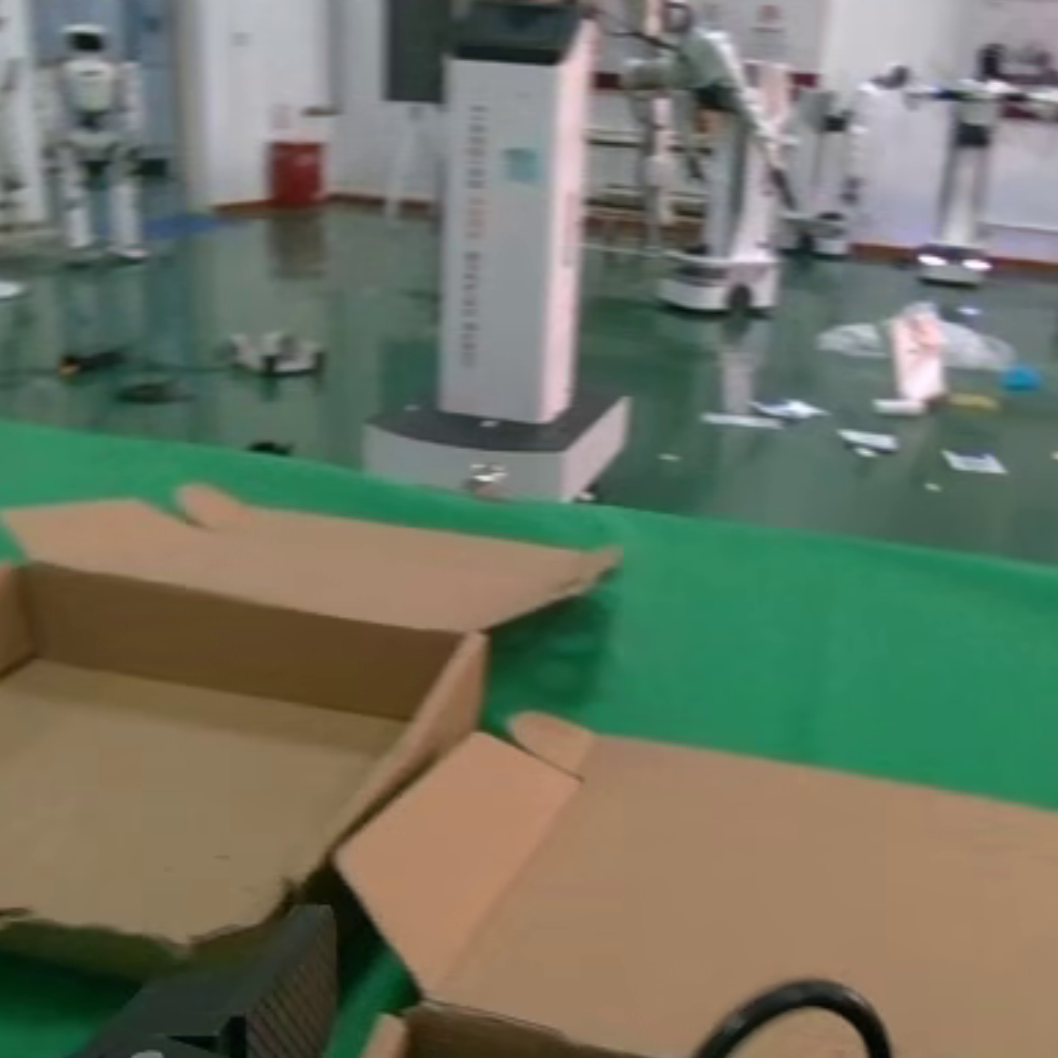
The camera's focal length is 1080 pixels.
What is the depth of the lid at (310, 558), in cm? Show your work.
Physical span ≈ 30.2 cm
Edges: (13, 511), (558, 598)
Span in the image = √((558 − 13)² + (598 − 511)²) = 552 px
Distance from the camera = focal length × physical span / span in the image = 1080 × 30.2 / 552 = 59.1 cm
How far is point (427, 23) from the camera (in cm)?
659.1
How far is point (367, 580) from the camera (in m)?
0.617
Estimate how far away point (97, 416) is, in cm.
357.3
